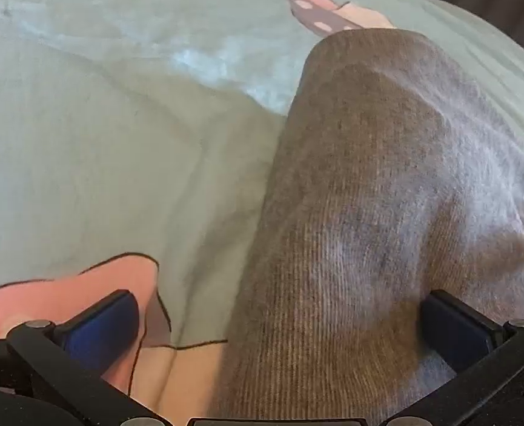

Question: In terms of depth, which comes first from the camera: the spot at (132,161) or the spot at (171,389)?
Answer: the spot at (171,389)

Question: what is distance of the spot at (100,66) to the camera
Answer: 21.3 cm

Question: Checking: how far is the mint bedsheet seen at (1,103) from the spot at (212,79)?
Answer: 11.1 cm

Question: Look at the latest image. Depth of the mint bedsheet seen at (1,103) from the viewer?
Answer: 17.6 cm

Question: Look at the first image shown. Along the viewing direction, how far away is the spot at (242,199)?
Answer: 18.8 cm

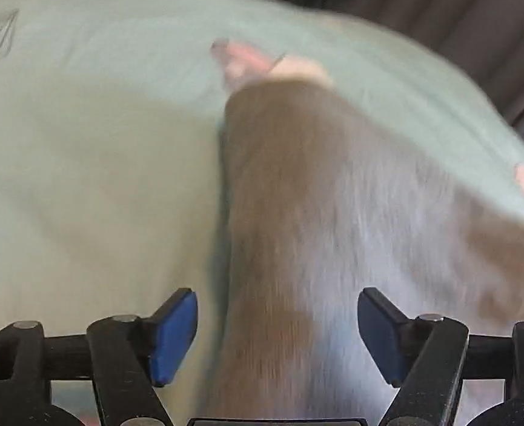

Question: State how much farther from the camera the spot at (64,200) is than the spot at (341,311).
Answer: 4.0 cm

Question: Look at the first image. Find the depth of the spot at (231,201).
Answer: 18.5 cm

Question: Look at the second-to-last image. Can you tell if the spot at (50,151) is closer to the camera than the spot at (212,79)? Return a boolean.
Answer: true

